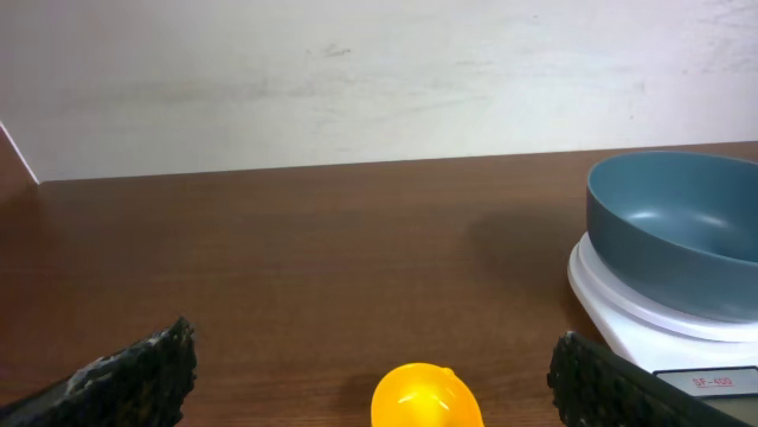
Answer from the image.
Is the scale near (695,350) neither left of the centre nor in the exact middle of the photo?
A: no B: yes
B
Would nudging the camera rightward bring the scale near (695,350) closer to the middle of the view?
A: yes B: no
A
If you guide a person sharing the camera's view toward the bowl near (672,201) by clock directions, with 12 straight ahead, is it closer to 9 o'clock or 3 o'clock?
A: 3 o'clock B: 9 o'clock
A
